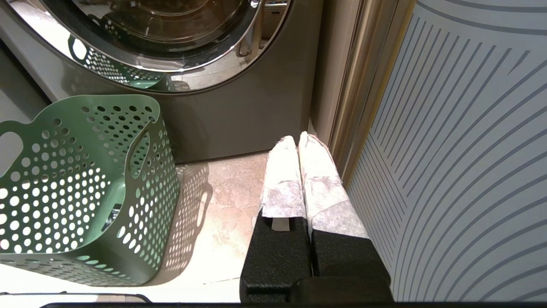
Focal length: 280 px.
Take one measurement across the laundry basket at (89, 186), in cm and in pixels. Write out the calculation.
Actual size ≈ 43.2 cm
Opposite edges: (89, 95), (89, 285)
Size in the image = 285 - 95 = 190 px
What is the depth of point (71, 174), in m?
0.686
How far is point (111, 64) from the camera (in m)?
0.594
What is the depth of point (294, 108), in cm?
80.6
